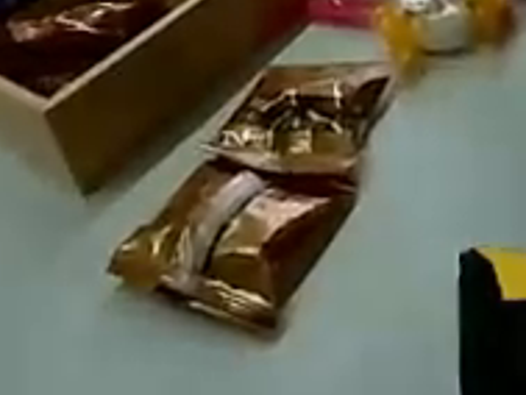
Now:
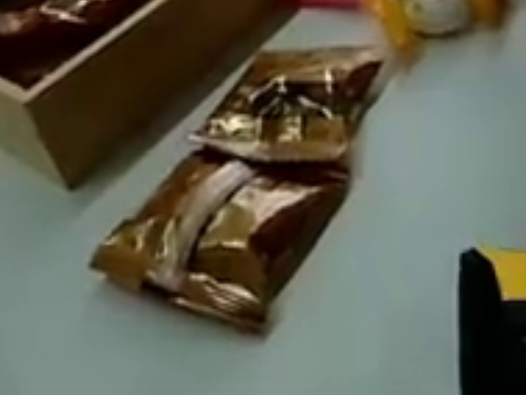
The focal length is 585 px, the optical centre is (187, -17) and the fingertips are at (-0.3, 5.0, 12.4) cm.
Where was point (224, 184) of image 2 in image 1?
[236, 194]
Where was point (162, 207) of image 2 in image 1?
[177, 214]
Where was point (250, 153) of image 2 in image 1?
[261, 164]
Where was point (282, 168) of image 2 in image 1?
[293, 179]
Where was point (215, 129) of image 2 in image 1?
[228, 140]
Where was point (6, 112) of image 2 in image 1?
[24, 119]
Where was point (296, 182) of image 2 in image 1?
[306, 193]
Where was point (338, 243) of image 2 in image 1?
[346, 251]
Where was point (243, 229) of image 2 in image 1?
[256, 237]
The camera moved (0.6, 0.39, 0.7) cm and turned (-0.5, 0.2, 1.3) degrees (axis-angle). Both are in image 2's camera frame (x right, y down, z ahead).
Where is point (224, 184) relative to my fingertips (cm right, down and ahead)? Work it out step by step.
In image 1: (236, 194)
Lens distortion: too large to triangulate
Depth: about 18.6 cm
Right of the camera: about 1.2 cm
Down from the camera: about 6.7 cm
Offset = (right, down, depth) - fingertips = (1.2, 6.7, 18.6) - (-0.3, 5.0, 12.4) = (1.5, 1.7, 6.2) cm
Between the fingers? no
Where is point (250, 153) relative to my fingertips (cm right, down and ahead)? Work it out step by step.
In image 1: (261, 164)
Lens distortion: too large to triangulate
Depth: about 20.4 cm
Right of the camera: about 2.2 cm
Down from the camera: about 6.1 cm
Offset = (right, down, depth) - fingertips = (2.2, 6.1, 20.4) - (-0.3, 5.0, 12.4) = (2.5, 1.1, 8.0) cm
Between the fingers? no
